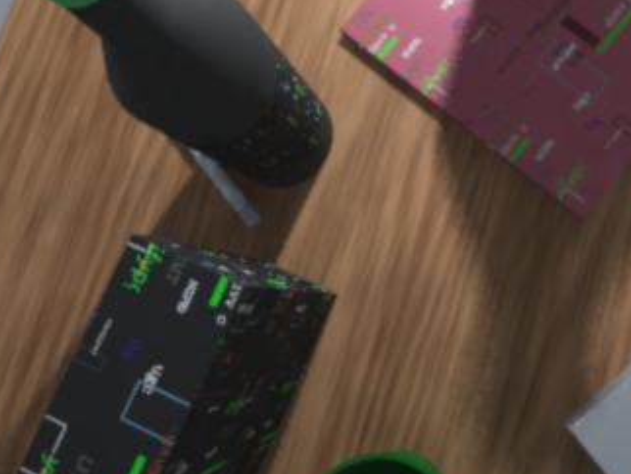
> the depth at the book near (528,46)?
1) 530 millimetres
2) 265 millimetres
1)
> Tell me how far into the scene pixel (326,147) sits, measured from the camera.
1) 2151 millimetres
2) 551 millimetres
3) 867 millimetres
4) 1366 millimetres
2)
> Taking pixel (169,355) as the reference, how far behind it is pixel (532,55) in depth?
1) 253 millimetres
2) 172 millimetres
2)
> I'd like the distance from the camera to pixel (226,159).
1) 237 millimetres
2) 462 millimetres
2)
